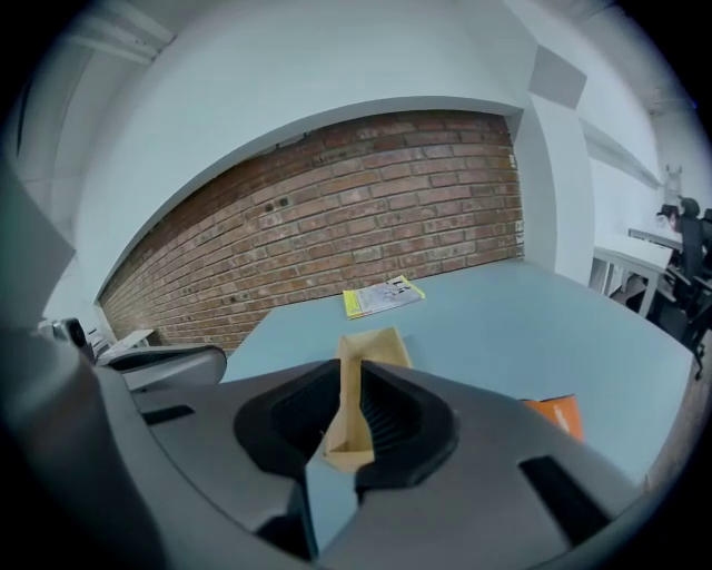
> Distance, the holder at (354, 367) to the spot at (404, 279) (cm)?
43.2
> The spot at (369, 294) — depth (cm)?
62.5
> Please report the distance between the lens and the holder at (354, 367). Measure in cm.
32.9
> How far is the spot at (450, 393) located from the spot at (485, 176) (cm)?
86.0
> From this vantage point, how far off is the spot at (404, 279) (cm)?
66.1
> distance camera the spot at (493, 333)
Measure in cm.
30.8
